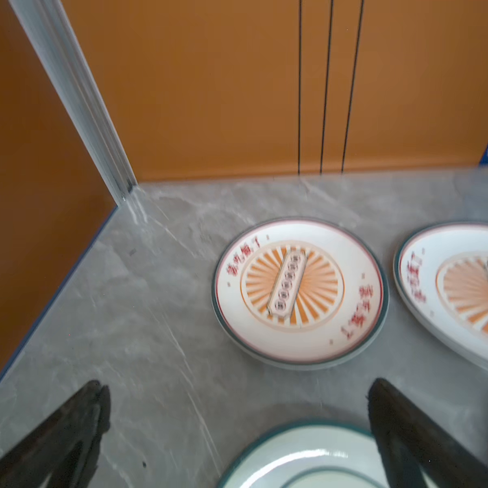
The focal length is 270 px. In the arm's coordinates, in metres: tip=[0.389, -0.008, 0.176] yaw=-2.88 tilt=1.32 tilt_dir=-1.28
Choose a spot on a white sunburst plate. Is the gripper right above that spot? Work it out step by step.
White sunburst plate: at (299, 297)
Spot straight below the gripper: below the image
Error right in the image ≈ 0.056 m
Error up in the image ≈ 0.146 m
Image right, in the arm's axes = (cos(yaw), sin(yaw)) = (cos(-2.88), sin(-2.88)) = (-0.966, -0.259)
Image up, in the arm's axes = (-sin(yaw), cos(yaw)) = (0.259, -0.966)
Move = error right × image right + error up × image up = 0.056 × (-0.966, -0.259) + 0.146 × (0.259, -0.966) = (-0.016, -0.156) m
New position = tip + move = (0.389, -0.008) + (-0.016, -0.156) = (0.373, -0.164) m
Length of the move = √((-0.016)² + (-0.156)²) = 0.157 m
Lined up (within 0.02 m)? 0.157 ≥ 0.02, so no
